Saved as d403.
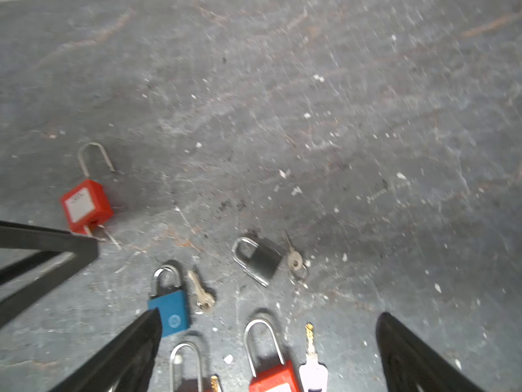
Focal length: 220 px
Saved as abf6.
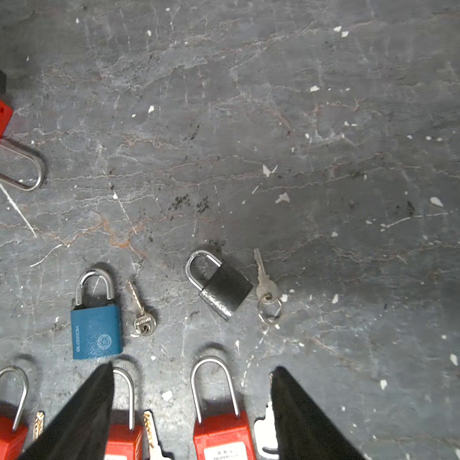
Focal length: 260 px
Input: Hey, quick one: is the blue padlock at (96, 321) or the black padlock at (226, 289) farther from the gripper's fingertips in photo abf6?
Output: The blue padlock.
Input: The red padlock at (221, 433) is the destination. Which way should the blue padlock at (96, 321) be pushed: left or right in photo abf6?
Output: Right.
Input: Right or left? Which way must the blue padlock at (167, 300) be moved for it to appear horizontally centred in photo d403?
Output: Right.
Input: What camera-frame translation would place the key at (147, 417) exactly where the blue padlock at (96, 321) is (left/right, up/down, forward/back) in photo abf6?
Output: Left by 3.8cm, up by 6.8cm, back by 0.1cm.
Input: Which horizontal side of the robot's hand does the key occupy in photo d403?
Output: Right.
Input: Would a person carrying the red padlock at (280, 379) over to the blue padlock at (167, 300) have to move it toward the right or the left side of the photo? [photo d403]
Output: Left.
